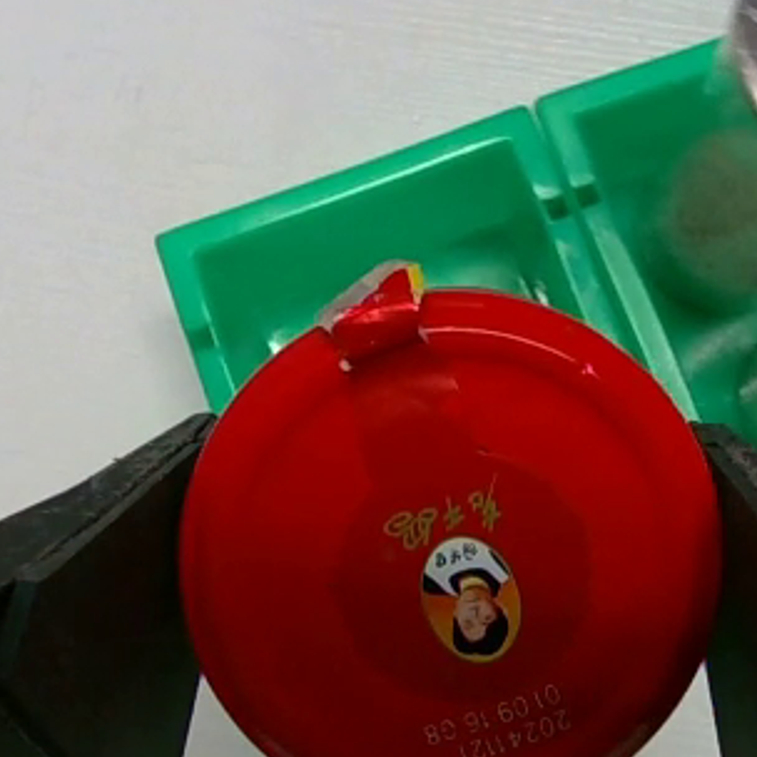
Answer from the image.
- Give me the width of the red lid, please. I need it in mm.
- Roughly 63 millimeters.
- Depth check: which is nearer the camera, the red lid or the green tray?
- It's the red lid.
